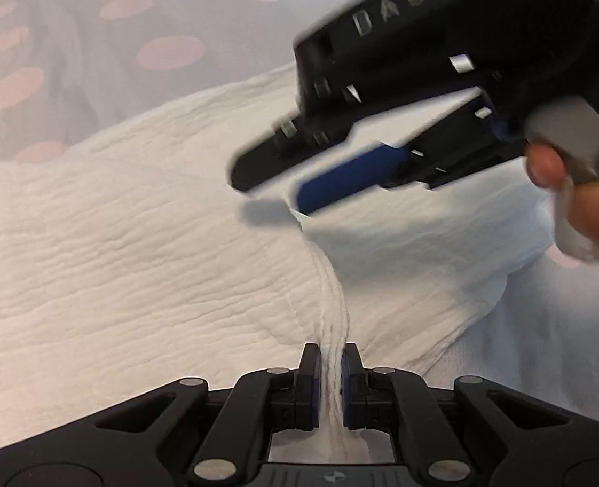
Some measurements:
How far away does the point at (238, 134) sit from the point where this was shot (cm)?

I'd estimate 28.6 cm.

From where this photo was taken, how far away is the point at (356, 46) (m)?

0.101 m from the camera.

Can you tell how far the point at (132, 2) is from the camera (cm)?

The point at (132, 2) sits about 40.1 cm away.

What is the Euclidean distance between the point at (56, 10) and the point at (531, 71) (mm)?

Roughly 552 mm.

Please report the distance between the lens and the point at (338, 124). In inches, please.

Close to 5.4 in.

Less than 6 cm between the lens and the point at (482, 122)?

No

